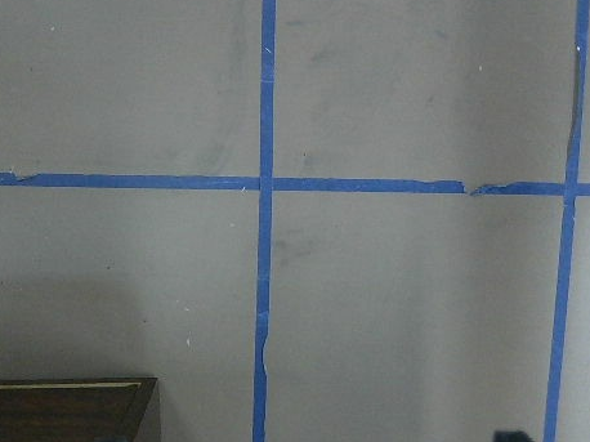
what depth is the spot at pixel (x=209, y=315) at
In cm, please. Format: JSON
=> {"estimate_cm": 46.1}
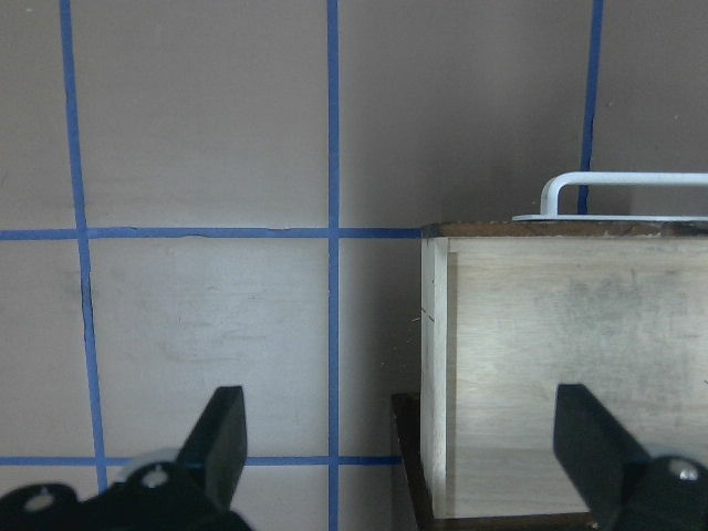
what depth is the spot at pixel (x=189, y=227) at
In cm, please. Format: JSON
=> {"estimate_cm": 48.8}
